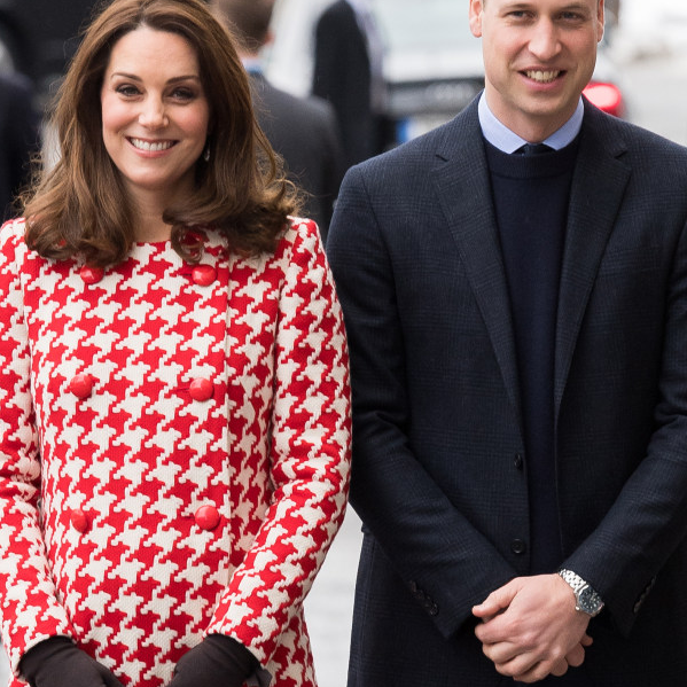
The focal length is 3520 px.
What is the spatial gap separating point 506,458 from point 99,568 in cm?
83

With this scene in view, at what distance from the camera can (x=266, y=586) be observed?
5751 mm

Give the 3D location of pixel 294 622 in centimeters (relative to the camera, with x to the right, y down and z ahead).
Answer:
(-8, 48, 603)

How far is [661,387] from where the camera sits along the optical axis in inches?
248

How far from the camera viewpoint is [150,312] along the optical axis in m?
6.00

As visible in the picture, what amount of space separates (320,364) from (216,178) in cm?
42

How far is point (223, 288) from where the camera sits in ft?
19.8

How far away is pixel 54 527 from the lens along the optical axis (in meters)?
5.95

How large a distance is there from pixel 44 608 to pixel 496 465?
0.95 meters

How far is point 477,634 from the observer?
610cm

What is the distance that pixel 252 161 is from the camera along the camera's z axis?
6.27 m

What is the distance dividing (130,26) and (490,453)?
99 centimetres

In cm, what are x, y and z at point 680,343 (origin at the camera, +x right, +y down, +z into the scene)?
(60, 0, 621)

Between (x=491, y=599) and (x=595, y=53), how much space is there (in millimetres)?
1079

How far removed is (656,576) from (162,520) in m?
1.02

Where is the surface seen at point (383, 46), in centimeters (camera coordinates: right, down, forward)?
(29, -214, 2540)

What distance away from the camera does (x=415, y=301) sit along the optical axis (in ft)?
20.8

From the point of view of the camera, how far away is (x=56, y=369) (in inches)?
233
